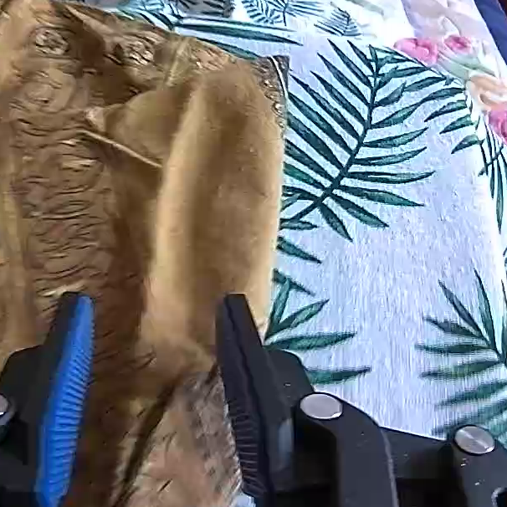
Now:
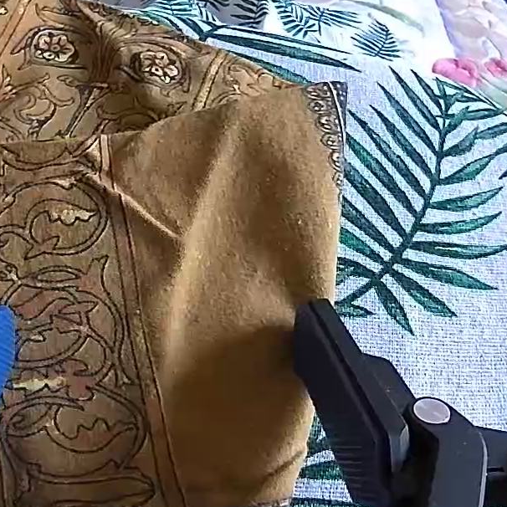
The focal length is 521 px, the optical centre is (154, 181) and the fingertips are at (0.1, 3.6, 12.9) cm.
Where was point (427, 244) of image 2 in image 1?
[362, 174]
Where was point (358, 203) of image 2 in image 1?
[301, 145]
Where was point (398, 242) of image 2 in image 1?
[336, 173]
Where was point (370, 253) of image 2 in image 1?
[313, 182]
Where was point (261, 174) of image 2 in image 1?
[220, 125]
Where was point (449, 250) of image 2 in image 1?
[381, 177]
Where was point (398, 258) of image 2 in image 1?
[337, 185]
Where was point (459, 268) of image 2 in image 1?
[390, 190]
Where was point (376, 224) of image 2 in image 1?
[317, 160]
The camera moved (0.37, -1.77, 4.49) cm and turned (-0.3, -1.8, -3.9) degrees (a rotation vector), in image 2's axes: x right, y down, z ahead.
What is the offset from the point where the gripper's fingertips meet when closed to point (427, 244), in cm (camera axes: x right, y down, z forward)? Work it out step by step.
Same point in image 1: (362, 174)
Lens distortion: too large to triangulate
Depth by eye ≈ 14.2 cm
Right of the camera ≈ 8.3 cm
Down from the camera ≈ 1.9 cm
From the fingertips = (right, down, depth) − fingertips = (8.3, 1.9, 14.2) − (0.1, 3.6, 12.9) = (8.2, -1.7, 1.3) cm
Between the fingers? no
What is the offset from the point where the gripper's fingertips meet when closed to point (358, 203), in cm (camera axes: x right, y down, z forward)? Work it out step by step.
Same point in image 1: (301, 145)
Lens distortion: noticeable, but triangulation still works here
Corrected for the turn = (301, 145) rotated by (0.3, 1.8, 3.9) degrees = (321, 153)
Disparity in y = 153 − 203 = -50 px
Pixels from centre = 153 − 181 = -28 px
Depth = (focal length × move down − pixels from centre × move ahead) ÷ disparity = (521 × (-1.77) − (-28) × 4.49) ÷ (-50) = (-922.17 − (-125.72)) ÷ (-50) = -796.45 ÷ (-50) = 15.9 cm
Right of the camera ≈ 6.6 cm
Down from the camera ≈ 0.7 cm
From the fingertips = (right, down, depth) − fingertips = (6.6, 0.7, 15.9) − (0.1, 3.6, 12.9) = (6.5, -2.9, 3.0) cm
Between the fingers? no
